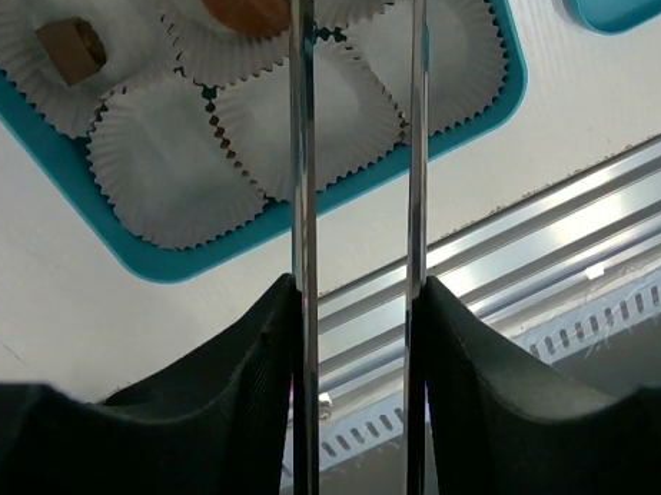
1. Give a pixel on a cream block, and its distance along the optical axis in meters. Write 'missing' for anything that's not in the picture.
missing
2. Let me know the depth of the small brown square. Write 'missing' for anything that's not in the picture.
Close to 0.224 m.
